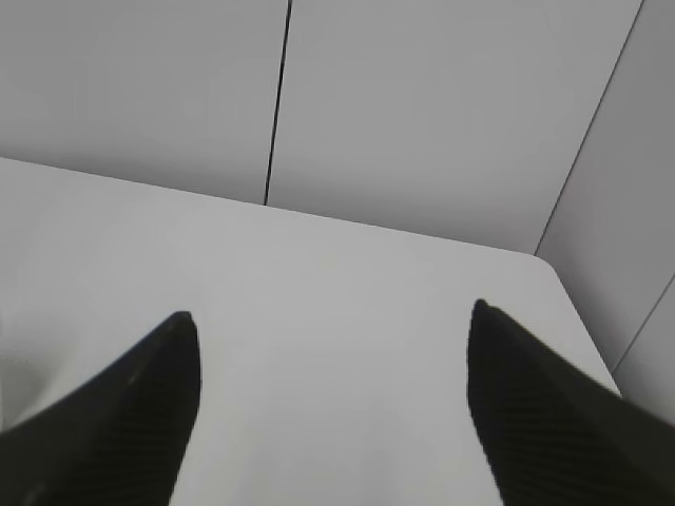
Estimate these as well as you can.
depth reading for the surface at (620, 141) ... 56 centimeters
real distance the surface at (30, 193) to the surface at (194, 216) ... 17 centimeters
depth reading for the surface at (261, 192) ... 66 centimeters
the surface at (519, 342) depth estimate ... 10 centimeters
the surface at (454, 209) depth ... 67 centimeters
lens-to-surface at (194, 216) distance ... 58 centimeters
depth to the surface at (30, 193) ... 56 centimeters
